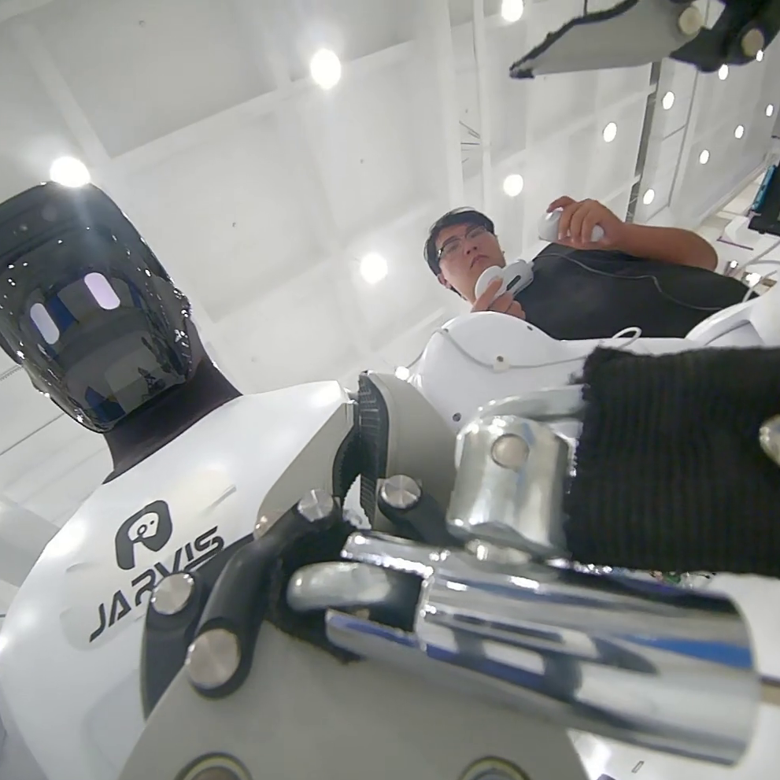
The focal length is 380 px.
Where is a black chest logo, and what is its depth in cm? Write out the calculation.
Position in the image: (144, 534)
Opposite edges: (115, 553), (170, 516)
Size in the image = sqrt((170 - 115)**2 + (553 - 516)**2) = 66 px
Physical size ~ 3.2 cm
Depth = focal length * physical size / size in the image = 380 * 3.2 / 66 = 18.4 cm
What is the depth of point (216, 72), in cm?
272.5
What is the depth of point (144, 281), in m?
0.33
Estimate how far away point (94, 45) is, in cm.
241.5
